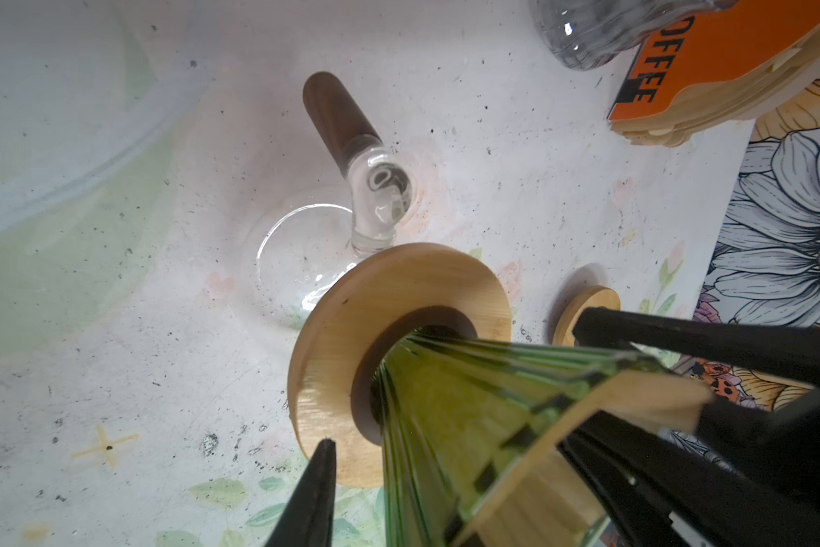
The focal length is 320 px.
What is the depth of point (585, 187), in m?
0.33
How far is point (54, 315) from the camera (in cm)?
17.3
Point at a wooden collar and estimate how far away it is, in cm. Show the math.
Position in the image: (339, 345)
Edge pixels: (301, 448), (470, 256)
Size in the image = √((470 - 301)² + (448 - 256)²) = 256 px
Physical size ≈ 8.9 cm
Depth = focal length · physical size / size in the image = 320 · 8.9 / 256 = 11.1 cm
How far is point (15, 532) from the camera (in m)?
0.20
